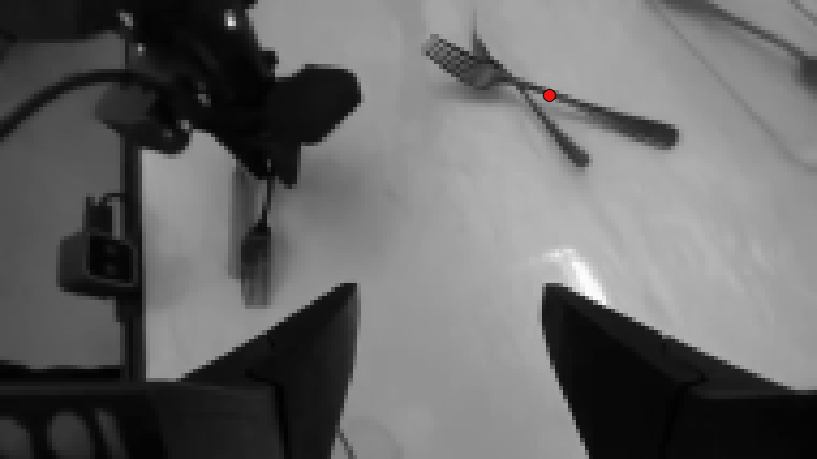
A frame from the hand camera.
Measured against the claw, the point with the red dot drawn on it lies right.
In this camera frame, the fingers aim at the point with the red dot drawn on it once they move up.
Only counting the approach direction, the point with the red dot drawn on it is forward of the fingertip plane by 26 centimetres.
